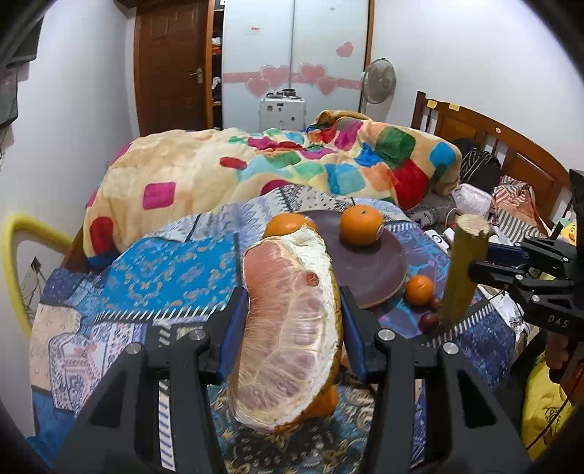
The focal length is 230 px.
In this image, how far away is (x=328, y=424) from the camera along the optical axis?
5.30 inches

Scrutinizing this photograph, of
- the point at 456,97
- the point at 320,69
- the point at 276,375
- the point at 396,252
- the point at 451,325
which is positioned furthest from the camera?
the point at 320,69

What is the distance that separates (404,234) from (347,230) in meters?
0.124

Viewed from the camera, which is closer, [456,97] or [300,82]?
[456,97]

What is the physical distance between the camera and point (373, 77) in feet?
4.466

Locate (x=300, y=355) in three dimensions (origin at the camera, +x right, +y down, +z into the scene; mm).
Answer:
(3, 52, 87)

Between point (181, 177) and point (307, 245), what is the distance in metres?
0.529

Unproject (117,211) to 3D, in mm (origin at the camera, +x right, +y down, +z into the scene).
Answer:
(-482, -65, 475)

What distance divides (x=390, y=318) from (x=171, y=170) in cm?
62.2

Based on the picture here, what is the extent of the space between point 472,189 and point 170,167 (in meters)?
1.175

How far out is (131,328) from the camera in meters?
0.194

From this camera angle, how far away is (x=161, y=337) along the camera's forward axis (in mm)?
193

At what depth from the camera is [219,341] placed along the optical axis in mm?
75

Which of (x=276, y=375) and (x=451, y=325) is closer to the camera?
(x=276, y=375)

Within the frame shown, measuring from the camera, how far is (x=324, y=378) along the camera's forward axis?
0.081 metres

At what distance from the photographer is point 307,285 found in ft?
0.349

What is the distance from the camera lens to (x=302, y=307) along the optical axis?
100 mm

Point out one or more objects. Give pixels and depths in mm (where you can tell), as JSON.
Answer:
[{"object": "peeled pink pomelo wedge", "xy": [288, 328], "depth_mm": 96}, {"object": "colourful quilt", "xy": [292, 171], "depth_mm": 617}, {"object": "small dark red fruit", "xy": [429, 320], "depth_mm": 204}, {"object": "yellow padded rail", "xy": [9, 258]}, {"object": "wooden headboard", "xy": [511, 146]}]
